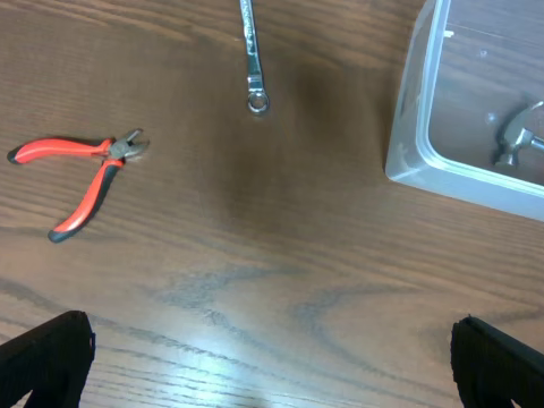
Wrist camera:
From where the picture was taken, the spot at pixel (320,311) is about 0.298 m away.
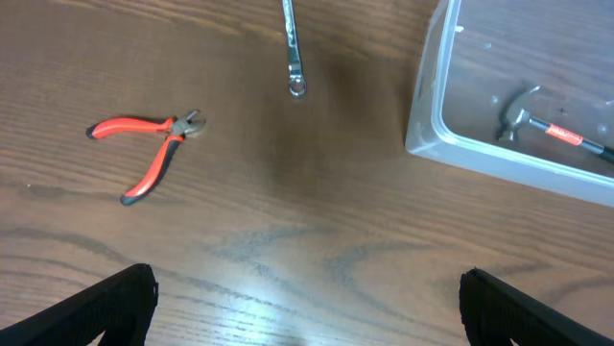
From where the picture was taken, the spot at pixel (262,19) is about 0.330 m away.
